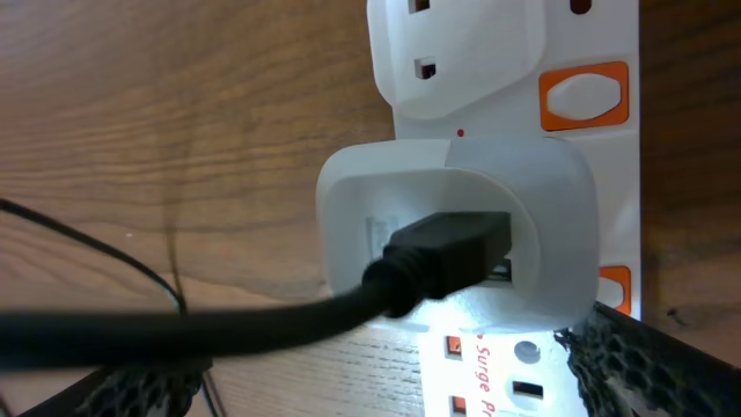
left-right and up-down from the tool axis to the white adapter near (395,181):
0.007 meters right, 0.040 meters up.
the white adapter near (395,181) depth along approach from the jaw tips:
0.010 meters.
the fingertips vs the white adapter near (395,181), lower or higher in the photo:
Lower.
